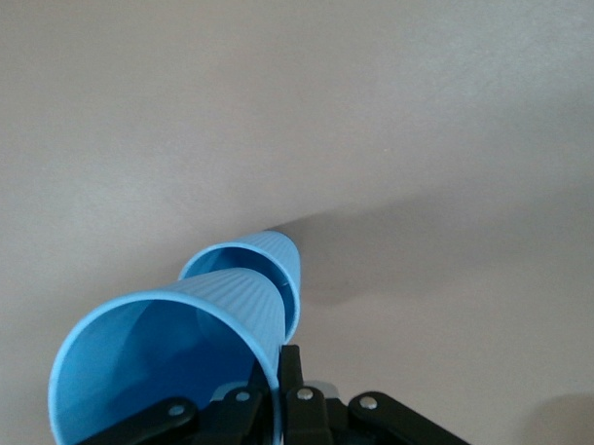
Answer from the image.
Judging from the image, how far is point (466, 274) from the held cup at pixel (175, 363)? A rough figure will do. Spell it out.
Two hundred forty-nine millimetres.

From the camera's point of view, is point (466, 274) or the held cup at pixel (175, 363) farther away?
Point (466, 274).

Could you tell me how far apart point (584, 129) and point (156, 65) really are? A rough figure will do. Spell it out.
Three hundred fifty-four millimetres.

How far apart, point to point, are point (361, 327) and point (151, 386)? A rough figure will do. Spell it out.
Two hundred sixteen millimetres.

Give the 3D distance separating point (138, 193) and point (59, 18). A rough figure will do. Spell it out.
One hundred sixty-two millimetres.

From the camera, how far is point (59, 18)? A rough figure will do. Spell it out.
Three hundred thirty-one millimetres.

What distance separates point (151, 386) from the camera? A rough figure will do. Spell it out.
One hundred seventy-five millimetres.

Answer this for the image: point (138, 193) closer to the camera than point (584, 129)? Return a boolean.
False

